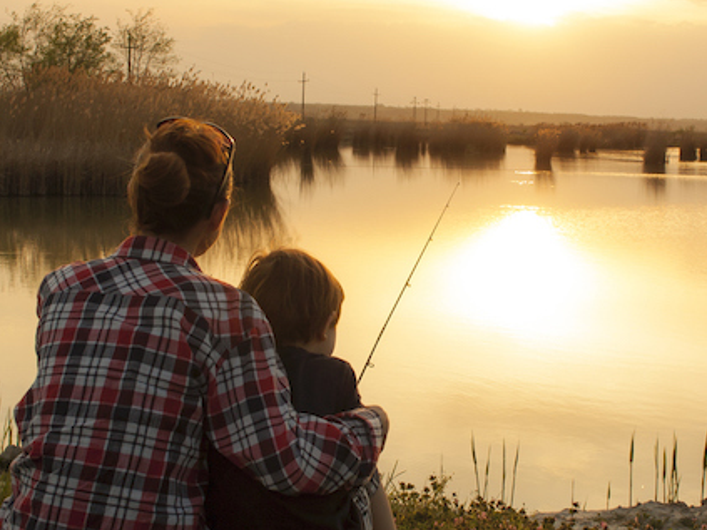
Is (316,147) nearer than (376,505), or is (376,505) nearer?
(376,505)

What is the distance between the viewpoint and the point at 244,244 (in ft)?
40.1

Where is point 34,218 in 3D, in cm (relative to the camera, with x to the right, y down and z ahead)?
(-439, -64, 1355)

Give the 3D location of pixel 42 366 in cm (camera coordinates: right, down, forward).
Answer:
(-67, 22, 213)

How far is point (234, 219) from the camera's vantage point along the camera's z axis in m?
14.6

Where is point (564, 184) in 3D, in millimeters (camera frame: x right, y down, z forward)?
(4996, -1900, 22863)

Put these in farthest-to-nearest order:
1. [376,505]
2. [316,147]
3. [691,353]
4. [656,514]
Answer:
[316,147] > [691,353] > [656,514] > [376,505]

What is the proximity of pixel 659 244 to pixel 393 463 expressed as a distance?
898 cm

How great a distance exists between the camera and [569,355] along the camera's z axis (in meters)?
7.12

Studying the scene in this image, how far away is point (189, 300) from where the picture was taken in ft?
6.81

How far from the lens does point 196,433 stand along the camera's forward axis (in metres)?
2.13

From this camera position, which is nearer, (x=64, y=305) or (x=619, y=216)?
(x=64, y=305)

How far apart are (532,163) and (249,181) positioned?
643 inches

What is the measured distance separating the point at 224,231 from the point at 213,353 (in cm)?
1144

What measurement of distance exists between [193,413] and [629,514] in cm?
250

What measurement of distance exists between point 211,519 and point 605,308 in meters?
7.07

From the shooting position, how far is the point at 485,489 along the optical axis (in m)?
4.41

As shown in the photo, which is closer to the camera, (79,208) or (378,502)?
(378,502)

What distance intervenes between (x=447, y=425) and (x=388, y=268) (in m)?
5.18

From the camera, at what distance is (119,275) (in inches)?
82.8

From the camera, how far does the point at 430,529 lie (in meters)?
3.25

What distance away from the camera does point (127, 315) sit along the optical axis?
2.06m

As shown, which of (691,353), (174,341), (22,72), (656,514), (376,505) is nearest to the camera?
(174,341)
